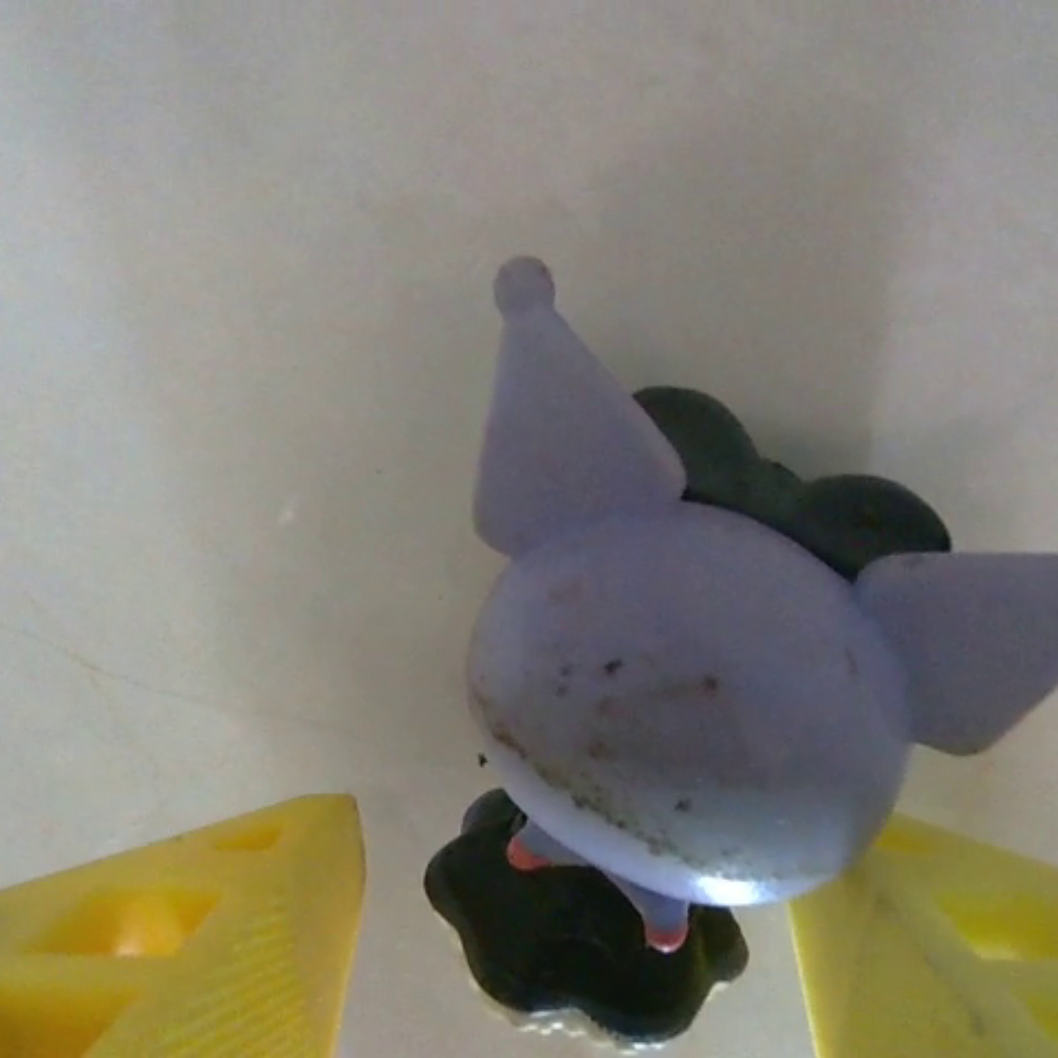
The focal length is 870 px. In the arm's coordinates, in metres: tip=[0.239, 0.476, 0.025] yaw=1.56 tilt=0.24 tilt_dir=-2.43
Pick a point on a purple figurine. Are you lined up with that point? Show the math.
Purple figurine: at (679, 704)
Where the gripper would land: (576, 838)
Error right in the picture ≈ 0.011 m
Error up in the picture ≈ 0.029 m
Picture right, in the arm's axes = (cos(yaw), sin(yaw)) = (cos(1.56), sin(1.56)) = (0.011, 1.000)
Picture up, in the arm's axes = (-sin(yaw), cos(yaw)) = (-1.000, 0.011)
Move = error right * picture right + error up * picture up = 0.011 * (0.011, 1.000) + 0.029 * (-1.000, 0.011) = (-0.029, 0.011) m
Target = tip + move = (0.239, 0.476) + (-0.029, 0.011) = (0.210, 0.487) m
Length of the move = sqrt((-0.029)^2 + 0.011^2) = 0.031 m
Lined up (within 0.02 m)? 0.031 >= 0.02, so no
